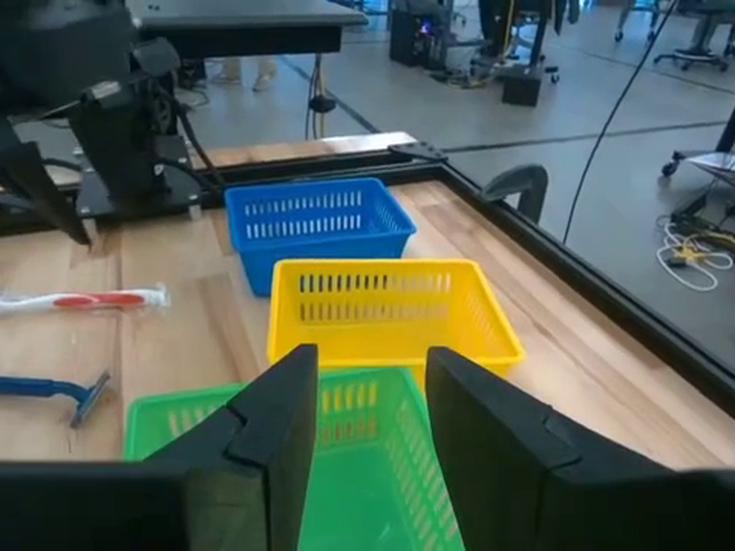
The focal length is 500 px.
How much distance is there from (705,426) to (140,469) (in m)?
0.403

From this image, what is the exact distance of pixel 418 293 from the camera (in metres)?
0.391

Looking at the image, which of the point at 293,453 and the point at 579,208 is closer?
the point at 293,453

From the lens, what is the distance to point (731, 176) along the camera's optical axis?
8.615 ft

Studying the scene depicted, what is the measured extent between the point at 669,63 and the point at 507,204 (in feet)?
19.133

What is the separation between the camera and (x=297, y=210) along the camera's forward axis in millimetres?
492

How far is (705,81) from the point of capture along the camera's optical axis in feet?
15.633

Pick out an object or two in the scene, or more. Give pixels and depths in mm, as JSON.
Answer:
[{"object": "green bin", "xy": [354, 452], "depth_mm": 299}]

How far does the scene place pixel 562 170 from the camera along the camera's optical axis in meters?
2.955

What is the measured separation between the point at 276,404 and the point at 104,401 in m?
0.299

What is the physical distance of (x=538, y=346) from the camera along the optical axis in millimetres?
398

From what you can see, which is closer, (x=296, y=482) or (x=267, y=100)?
(x=296, y=482)

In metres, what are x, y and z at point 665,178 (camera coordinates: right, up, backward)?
(1.680, 0.550, -2.910)

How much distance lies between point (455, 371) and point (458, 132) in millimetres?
3537

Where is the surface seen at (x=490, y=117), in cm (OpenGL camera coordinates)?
(90.1, 116.6, -372.4)

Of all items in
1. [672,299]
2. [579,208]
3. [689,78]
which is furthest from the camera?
[689,78]

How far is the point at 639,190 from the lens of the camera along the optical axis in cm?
275.8

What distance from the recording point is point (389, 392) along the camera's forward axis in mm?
288
